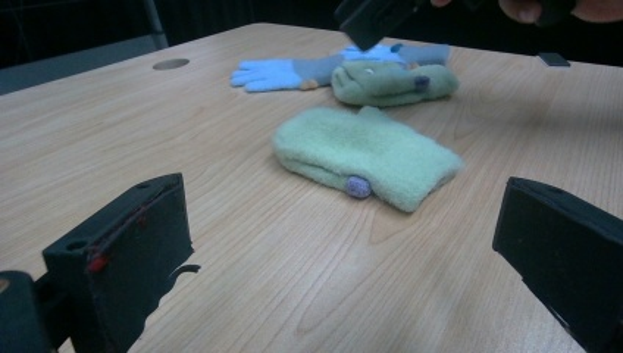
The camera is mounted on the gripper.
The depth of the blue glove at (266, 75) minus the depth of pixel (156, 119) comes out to 0.05 metres.
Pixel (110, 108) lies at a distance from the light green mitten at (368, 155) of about 0.28 metres.
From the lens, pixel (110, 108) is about 0.33 metres away.
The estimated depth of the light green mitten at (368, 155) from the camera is 0.20 metres.
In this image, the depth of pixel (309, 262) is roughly 0.16 metres.
